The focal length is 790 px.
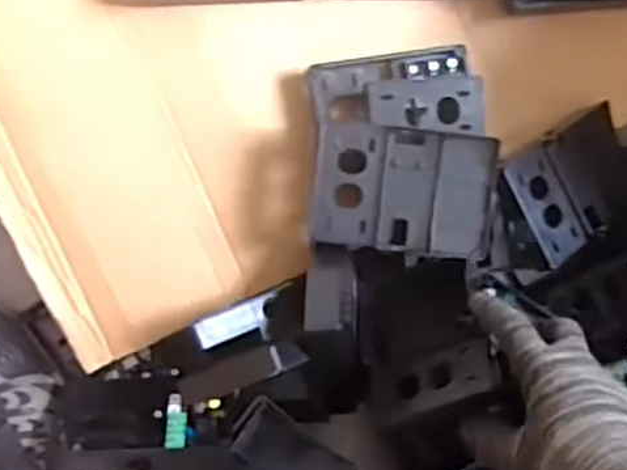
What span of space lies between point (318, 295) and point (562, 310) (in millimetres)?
205

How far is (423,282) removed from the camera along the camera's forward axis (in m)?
0.608

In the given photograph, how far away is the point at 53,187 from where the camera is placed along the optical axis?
0.559 metres

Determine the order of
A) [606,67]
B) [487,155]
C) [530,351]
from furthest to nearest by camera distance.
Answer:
[606,67], [487,155], [530,351]

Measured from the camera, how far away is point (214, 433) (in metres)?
0.559

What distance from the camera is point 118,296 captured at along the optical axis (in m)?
0.574

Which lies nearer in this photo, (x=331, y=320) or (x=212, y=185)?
(x=331, y=320)

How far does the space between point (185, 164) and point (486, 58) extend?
255 mm

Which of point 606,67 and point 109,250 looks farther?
point 606,67

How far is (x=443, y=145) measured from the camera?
1.773ft

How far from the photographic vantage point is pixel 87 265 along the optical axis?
1.873 feet

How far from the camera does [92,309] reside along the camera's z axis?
57.3 cm

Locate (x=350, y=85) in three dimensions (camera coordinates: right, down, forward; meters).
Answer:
(0.028, -0.112, 0.593)

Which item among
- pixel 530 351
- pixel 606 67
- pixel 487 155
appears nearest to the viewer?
pixel 530 351

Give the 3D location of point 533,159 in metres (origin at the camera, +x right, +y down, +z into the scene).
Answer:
(0.162, -0.056, 0.577)

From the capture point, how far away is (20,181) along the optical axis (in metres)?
0.555

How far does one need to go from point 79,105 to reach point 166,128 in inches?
2.40

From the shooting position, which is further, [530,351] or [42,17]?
[42,17]

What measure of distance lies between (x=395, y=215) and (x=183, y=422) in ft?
0.686

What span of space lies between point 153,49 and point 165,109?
0.043 m

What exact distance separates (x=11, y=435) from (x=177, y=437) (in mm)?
116

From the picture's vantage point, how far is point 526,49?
635mm

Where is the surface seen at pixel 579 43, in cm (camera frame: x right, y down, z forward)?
(21.6, -15.5, 63.5)
